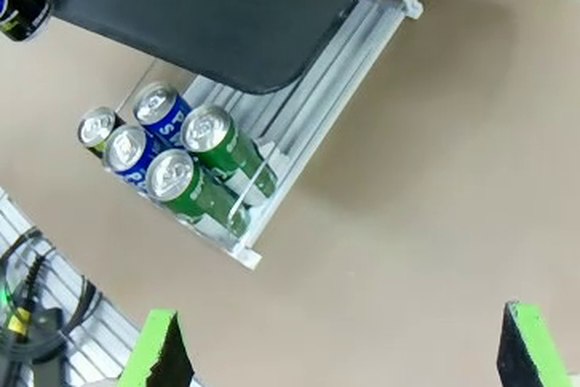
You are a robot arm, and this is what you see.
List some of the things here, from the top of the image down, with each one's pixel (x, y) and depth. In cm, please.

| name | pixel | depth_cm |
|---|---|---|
| blue soda can | [157, 107] | 55.6 |
| green soda can | [210, 131] | 52.6 |
| blue soda can | [130, 151] | 54.2 |
| green soda can | [174, 181] | 51.0 |

